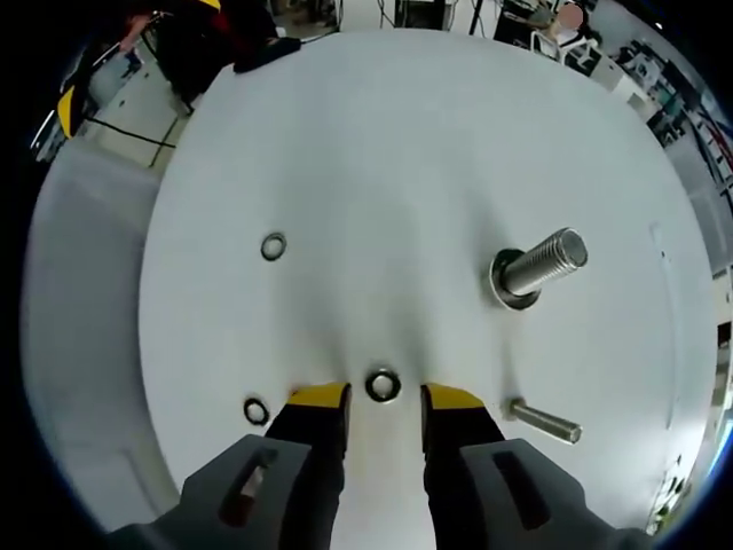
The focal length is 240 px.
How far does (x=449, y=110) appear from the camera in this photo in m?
0.18

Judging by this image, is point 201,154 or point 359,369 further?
point 201,154

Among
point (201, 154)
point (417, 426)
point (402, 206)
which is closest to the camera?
point (417, 426)

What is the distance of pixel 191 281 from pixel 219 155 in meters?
0.12

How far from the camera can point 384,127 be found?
0.17 meters

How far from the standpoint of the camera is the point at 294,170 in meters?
0.16

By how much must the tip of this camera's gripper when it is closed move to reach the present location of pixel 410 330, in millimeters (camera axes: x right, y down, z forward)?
(16, -34, 5)

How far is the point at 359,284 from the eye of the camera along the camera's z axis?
13.8 cm

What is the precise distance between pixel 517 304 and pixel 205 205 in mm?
232

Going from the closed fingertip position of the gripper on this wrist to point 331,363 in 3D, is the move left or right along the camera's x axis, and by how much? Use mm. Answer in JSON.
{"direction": "left", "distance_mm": 28}

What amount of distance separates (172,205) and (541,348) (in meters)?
0.32

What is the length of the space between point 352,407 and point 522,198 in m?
0.18

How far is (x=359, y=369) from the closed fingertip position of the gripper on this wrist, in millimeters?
18

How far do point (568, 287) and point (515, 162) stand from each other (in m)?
0.11

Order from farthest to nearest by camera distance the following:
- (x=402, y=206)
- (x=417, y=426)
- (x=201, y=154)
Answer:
1. (x=201, y=154)
2. (x=402, y=206)
3. (x=417, y=426)

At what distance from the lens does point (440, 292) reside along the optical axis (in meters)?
0.14

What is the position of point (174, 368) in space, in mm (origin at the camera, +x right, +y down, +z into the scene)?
(-148, 65, 126)

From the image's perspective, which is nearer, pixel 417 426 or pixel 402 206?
pixel 417 426

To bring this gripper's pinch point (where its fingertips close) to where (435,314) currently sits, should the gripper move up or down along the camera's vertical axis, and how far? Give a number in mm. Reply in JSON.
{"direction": "up", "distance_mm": 43}

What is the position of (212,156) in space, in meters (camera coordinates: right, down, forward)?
(-0.155, -0.119, 0.173)

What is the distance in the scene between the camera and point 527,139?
6.62 inches

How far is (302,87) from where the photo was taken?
19.3 centimetres

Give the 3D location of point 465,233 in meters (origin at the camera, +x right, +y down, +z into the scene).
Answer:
(0.057, -0.030, 0.144)

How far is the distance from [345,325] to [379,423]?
0.192ft

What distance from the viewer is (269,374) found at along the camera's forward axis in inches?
4.96

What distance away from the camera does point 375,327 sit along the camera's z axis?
13.2cm

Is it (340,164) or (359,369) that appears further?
(340,164)
